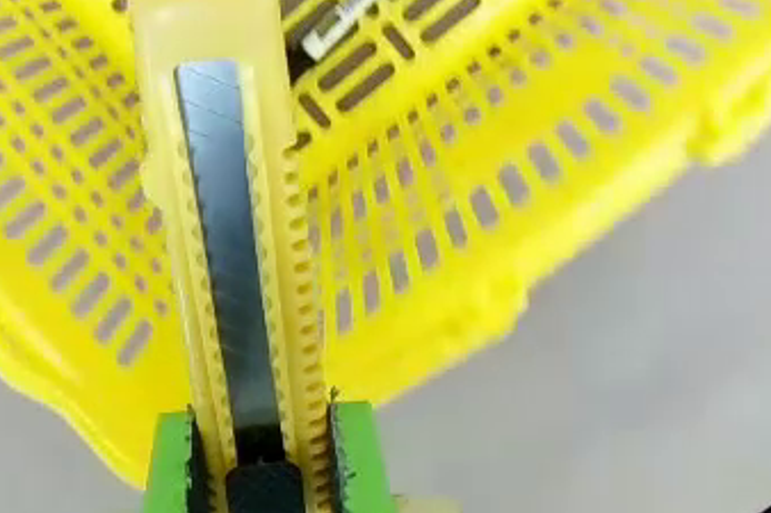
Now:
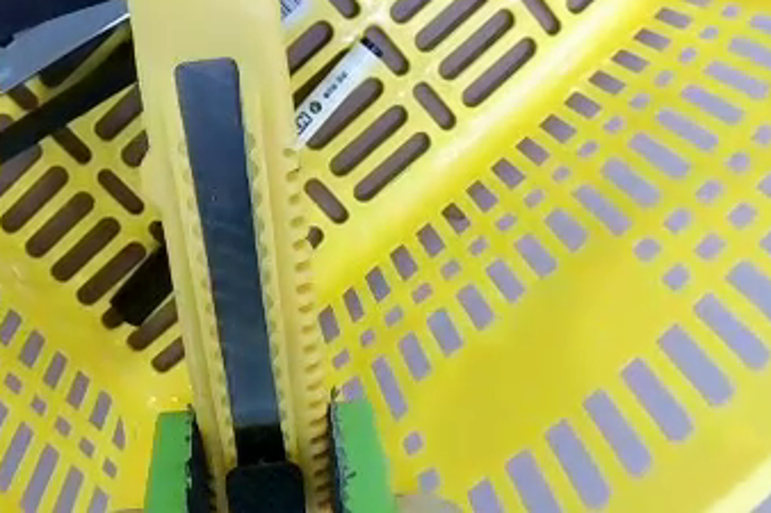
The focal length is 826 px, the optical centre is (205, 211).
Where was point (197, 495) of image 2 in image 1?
on the gripper
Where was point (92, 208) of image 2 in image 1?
hidden
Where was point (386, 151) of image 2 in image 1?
[446, 5]
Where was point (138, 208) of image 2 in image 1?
hidden
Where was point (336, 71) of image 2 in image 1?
out of view
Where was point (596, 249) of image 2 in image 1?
[581, 45]
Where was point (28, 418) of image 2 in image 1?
hidden
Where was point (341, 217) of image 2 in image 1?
[408, 55]
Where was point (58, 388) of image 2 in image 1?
hidden
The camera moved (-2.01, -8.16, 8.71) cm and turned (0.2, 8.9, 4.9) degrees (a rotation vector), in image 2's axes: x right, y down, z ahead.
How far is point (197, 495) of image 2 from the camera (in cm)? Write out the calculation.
In image 1: it moves with the camera, so can't triangulate
Estimated depth ~ 12.7 cm
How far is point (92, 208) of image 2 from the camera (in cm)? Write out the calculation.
In image 1: hidden, so can't triangulate
Estimated depth ~ 30.7 cm
